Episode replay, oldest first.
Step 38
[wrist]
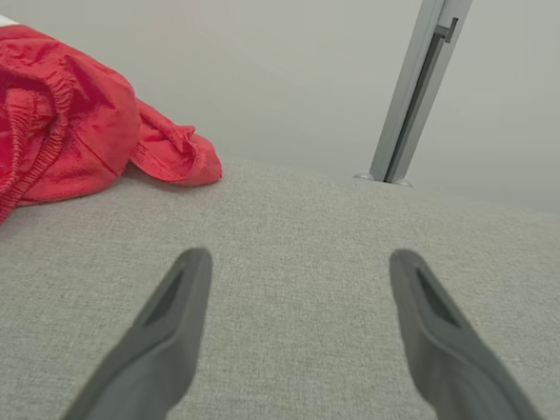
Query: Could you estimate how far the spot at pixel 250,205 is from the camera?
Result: 15.1 inches
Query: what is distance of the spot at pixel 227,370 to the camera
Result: 9.3 inches
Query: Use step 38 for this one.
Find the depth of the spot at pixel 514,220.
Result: 17.3 inches
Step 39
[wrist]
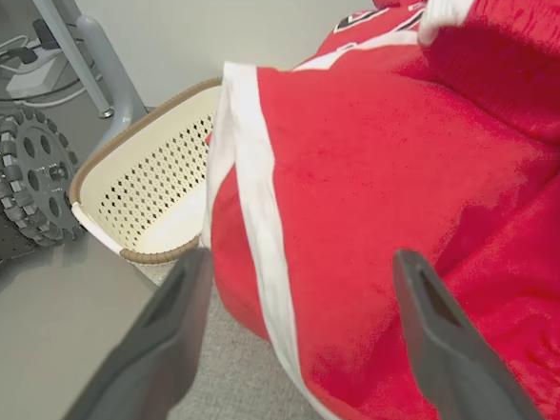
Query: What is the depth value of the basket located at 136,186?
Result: 27.7 inches
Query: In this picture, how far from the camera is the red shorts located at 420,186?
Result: 5.6 inches
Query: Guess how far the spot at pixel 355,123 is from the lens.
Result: 6.3 inches
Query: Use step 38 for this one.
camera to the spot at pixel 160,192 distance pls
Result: 14.8 inches
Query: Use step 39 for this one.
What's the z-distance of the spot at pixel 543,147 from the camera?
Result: 5.4 inches
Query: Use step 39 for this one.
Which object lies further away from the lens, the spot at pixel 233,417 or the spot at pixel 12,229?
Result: The spot at pixel 12,229
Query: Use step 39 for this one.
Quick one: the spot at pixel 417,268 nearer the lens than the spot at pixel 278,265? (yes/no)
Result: Yes
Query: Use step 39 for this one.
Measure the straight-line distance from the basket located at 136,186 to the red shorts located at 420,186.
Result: 24.3 inches
